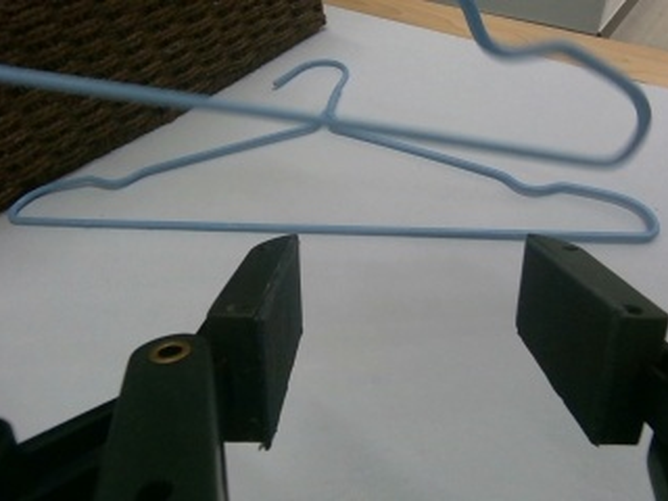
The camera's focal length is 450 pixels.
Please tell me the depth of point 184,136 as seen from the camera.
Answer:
34.9 cm
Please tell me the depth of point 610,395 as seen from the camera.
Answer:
7.1 cm
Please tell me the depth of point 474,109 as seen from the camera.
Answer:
31.9 cm
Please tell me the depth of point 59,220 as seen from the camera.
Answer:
30.0 cm
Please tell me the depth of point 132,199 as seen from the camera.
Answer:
30.8 cm
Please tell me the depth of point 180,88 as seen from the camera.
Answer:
35.9 cm
